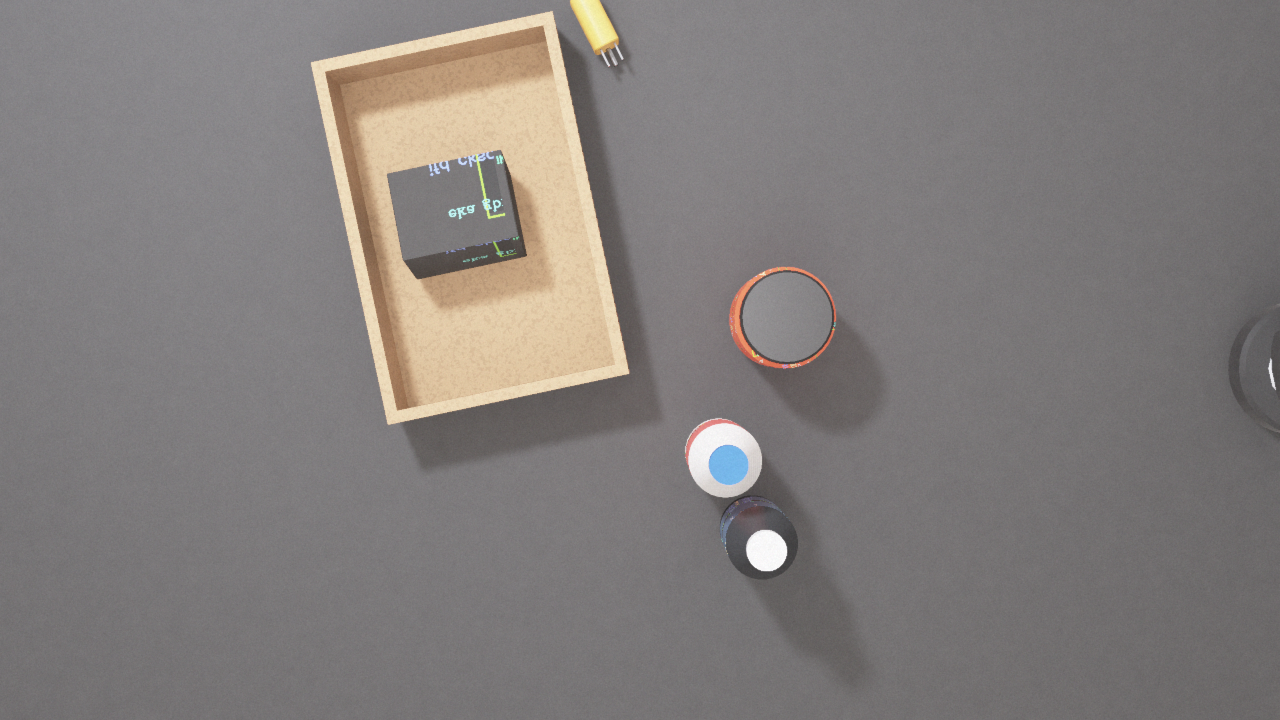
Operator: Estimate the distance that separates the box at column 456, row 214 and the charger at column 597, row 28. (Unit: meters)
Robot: about 0.20m
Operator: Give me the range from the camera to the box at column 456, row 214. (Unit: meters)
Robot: about 1.42m
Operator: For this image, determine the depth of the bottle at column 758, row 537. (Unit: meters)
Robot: about 1.33m
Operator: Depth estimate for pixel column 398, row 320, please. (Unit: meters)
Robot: about 1.50m
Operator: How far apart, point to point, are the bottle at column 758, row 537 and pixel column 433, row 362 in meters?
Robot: about 0.34m
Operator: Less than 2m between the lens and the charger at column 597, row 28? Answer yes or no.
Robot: yes
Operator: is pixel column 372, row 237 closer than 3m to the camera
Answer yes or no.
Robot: yes
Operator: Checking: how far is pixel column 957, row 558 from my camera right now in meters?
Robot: about 1.51m
